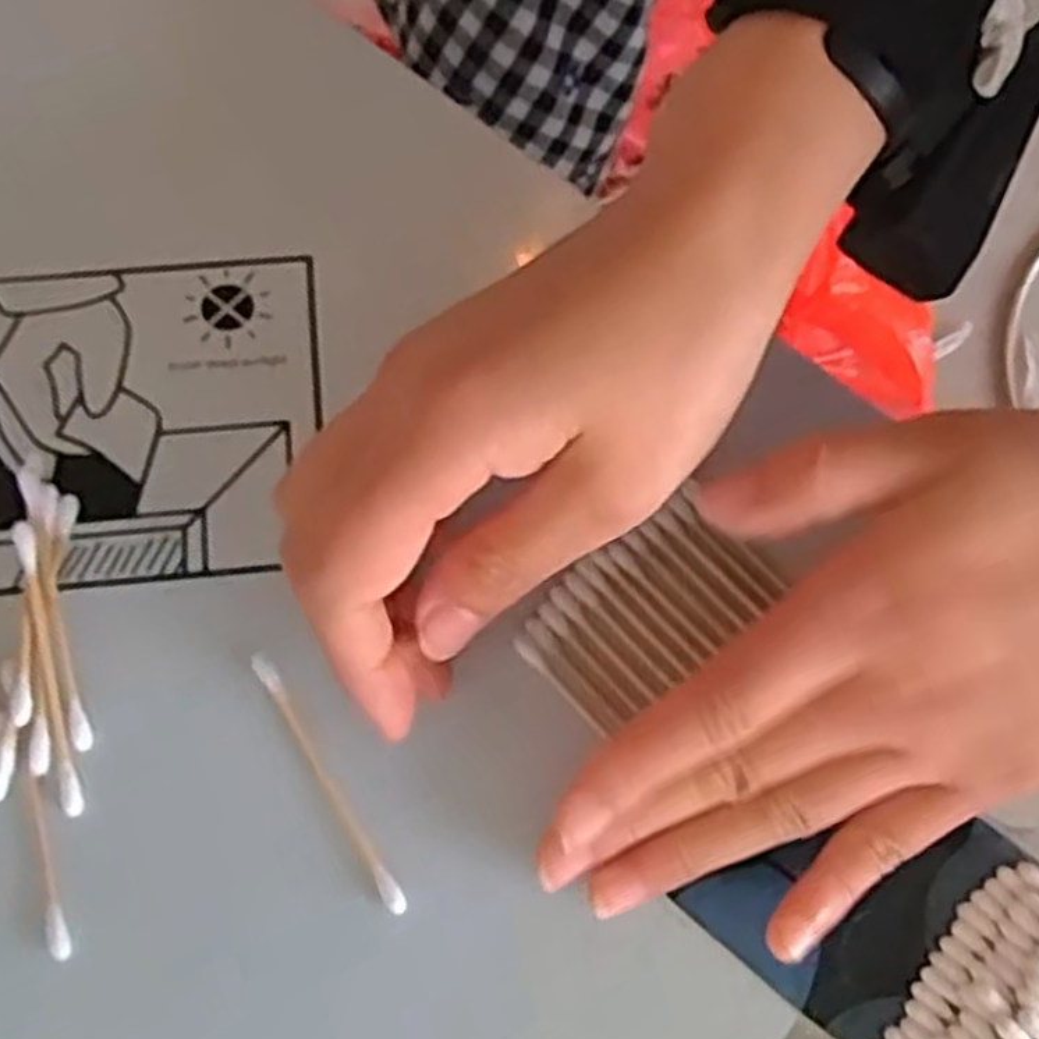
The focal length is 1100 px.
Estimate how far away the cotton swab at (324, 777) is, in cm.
26.5
